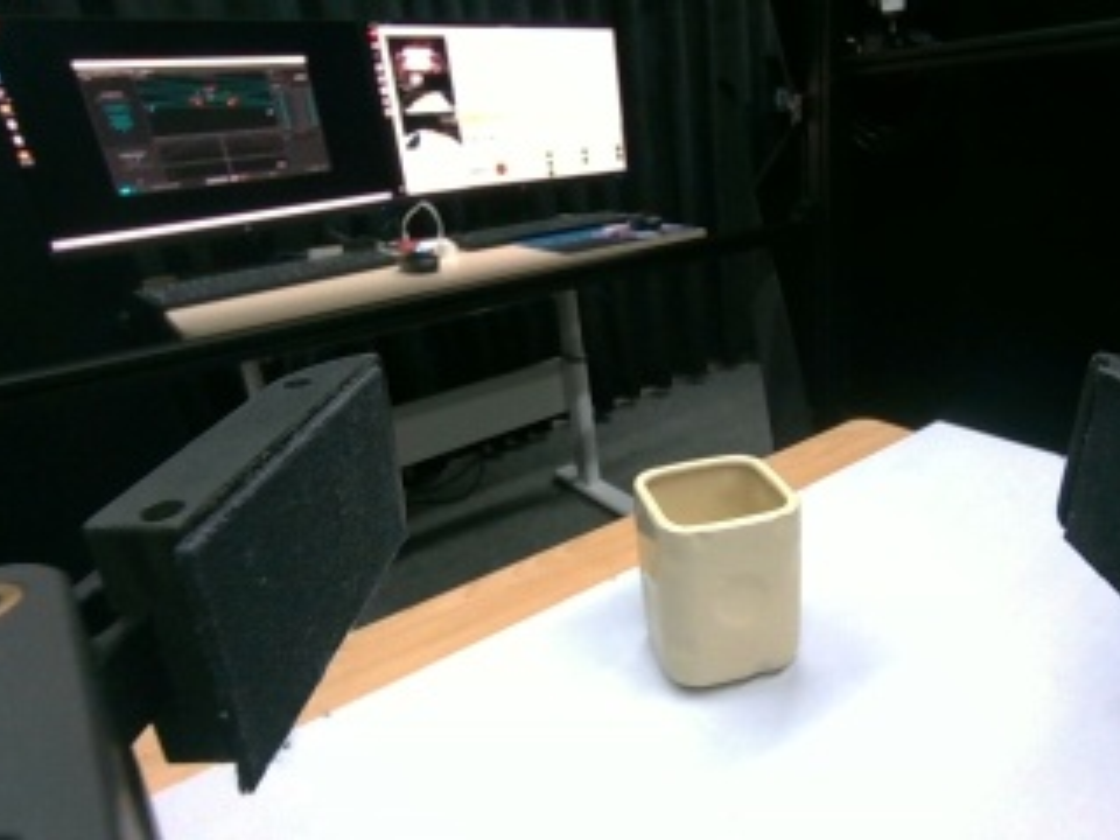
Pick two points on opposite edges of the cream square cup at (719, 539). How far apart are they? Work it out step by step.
True span ≈ 12.8 cm
Opposite edges: (713, 460), (731, 680)
Span in the image = √((731 − 713)² + (680 − 460)²) = 221 px
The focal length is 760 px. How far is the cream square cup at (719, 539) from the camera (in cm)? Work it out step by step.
Depth = focal length × true span / span in the image = 760 × 12.8 / 221 = 44.0 cm
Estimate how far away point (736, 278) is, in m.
2.898
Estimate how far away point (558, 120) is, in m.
1.854
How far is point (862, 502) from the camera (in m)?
0.628
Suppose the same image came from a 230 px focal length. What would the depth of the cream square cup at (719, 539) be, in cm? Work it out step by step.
Depth = focal length × true span / span in the image = 230 × 12.8 / 221 = 13.3 cm
